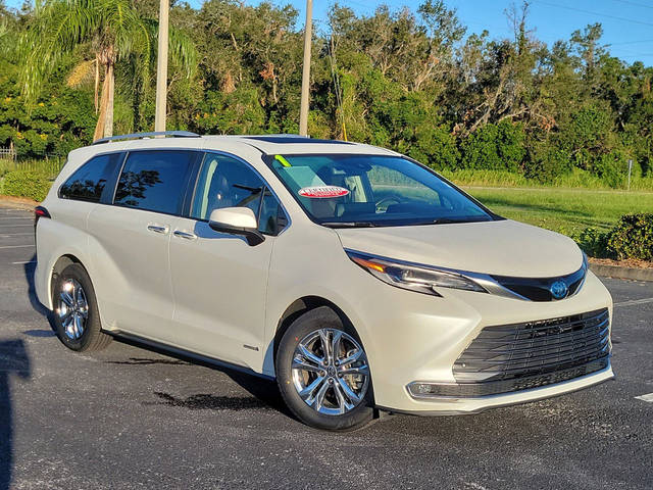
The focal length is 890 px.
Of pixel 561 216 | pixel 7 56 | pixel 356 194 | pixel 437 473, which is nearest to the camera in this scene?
pixel 437 473

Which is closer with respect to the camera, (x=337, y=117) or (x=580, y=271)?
(x=580, y=271)

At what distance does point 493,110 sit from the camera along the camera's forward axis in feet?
191

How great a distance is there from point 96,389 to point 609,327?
3488 millimetres

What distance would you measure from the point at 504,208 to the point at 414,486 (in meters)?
26.7

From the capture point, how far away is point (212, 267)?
596cm

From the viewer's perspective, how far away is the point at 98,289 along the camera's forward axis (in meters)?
7.05

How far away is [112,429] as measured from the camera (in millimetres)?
5352

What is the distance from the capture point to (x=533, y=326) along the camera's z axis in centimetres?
490

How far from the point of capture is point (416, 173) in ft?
22.1

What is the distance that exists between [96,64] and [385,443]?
24.6m

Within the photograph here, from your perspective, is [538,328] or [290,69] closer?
[538,328]

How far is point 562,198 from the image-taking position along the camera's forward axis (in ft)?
128

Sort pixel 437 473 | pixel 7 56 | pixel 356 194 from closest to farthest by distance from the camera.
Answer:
pixel 437 473, pixel 356 194, pixel 7 56

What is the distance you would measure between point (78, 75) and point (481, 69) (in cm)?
3533

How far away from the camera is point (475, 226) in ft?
18.9

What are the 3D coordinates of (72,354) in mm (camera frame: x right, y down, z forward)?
(-2082, 900, 7320)

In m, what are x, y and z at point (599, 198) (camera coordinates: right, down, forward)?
(12.24, -2.08, 40.00)

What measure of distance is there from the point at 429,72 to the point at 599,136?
11.9 metres

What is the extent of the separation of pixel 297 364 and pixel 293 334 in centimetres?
19

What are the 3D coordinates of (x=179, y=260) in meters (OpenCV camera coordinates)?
(-1.03, 0.11, 6.22)

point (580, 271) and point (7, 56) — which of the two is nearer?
point (580, 271)

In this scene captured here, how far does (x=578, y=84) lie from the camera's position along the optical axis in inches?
2415
